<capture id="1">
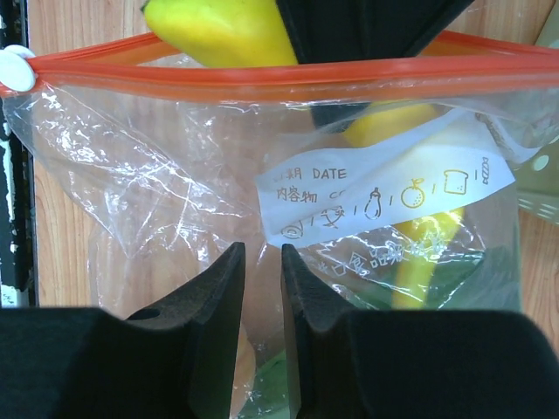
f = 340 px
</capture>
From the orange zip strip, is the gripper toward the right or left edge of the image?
Left.
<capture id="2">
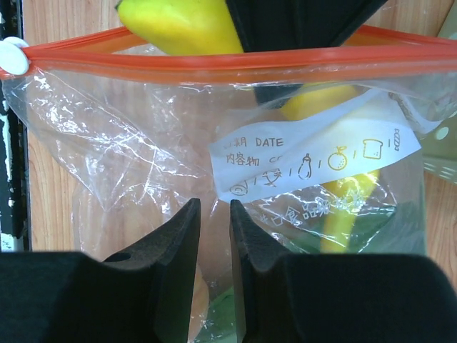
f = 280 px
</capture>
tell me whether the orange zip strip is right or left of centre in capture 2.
Right.
